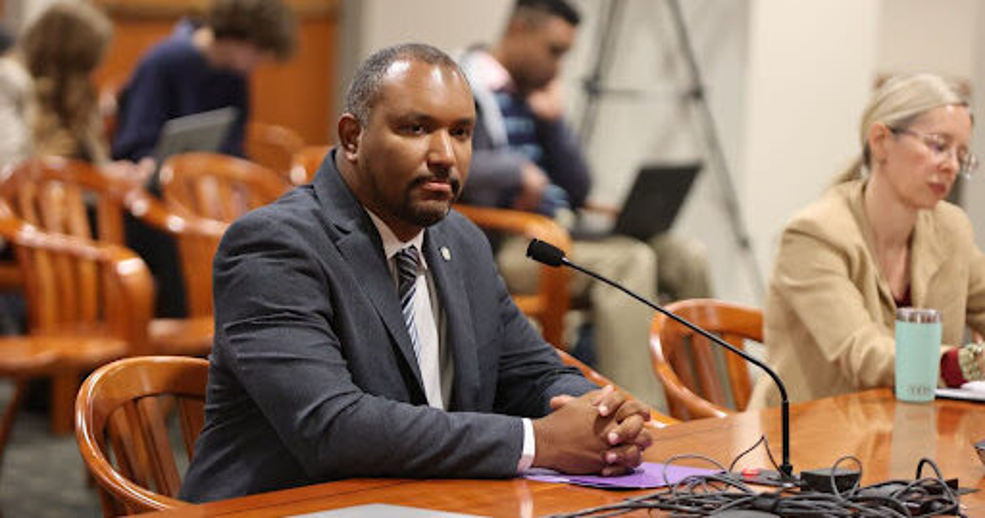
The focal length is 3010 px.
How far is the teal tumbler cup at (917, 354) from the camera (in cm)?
513.3
